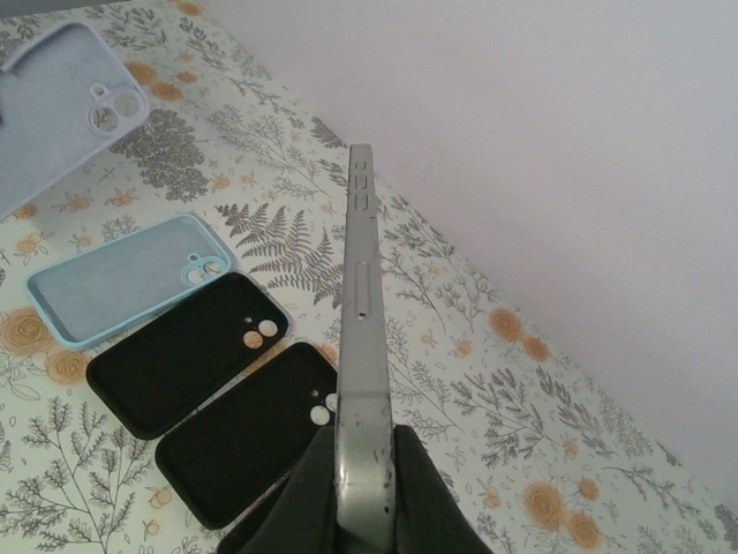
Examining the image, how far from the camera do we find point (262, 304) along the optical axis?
1.439 feet

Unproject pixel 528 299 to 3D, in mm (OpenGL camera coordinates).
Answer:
(174, -25, -541)

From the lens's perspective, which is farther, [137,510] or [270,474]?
[270,474]

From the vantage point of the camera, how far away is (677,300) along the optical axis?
437 millimetres

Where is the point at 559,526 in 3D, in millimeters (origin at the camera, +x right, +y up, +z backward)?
(165, -216, -426)

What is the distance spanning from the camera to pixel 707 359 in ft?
1.458

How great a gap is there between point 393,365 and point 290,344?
9.8 centimetres

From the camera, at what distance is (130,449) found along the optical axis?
34.5cm

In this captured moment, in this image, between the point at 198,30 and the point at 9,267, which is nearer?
the point at 9,267

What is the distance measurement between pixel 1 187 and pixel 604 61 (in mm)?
447

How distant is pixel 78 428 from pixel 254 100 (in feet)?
1.347

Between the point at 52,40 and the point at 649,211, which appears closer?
the point at 52,40

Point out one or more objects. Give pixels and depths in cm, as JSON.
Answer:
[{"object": "black cases", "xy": [189, 368], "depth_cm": 38.2}, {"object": "bare phone", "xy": [360, 300], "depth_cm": 10.4}]

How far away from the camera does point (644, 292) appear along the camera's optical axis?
45.4 cm

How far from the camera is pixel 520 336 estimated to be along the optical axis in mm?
531

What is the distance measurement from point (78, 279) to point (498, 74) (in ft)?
1.314

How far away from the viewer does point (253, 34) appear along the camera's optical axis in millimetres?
623

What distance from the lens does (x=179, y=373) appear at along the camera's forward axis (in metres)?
0.377
